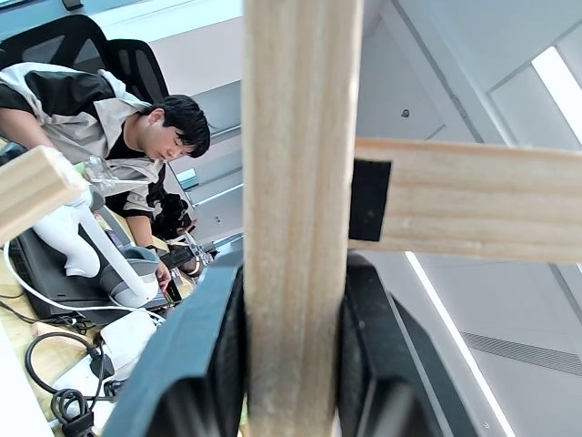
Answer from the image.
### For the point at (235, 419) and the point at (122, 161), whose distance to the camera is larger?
the point at (122, 161)

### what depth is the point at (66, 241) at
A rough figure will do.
about 482 mm

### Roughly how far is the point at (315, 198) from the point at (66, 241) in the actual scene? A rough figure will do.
about 576 mm

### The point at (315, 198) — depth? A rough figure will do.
about 63 mm

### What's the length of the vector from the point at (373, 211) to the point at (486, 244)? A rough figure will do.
about 36 mm

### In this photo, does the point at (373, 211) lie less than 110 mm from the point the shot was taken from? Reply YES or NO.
YES

